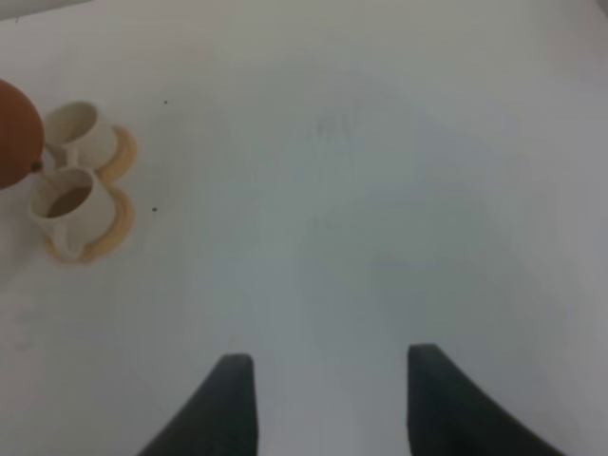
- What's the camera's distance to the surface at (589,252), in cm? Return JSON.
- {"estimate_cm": 40.9}
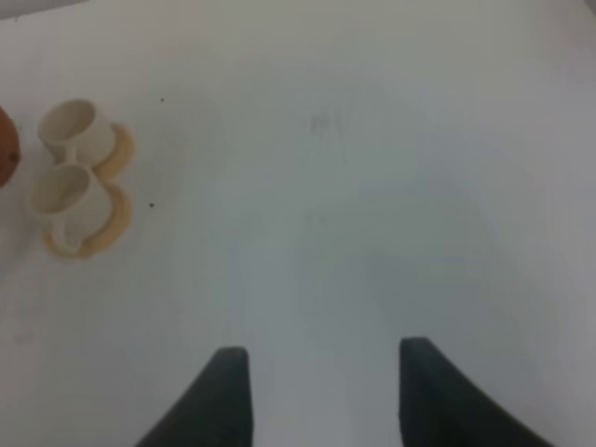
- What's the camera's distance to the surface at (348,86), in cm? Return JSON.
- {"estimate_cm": 54.7}
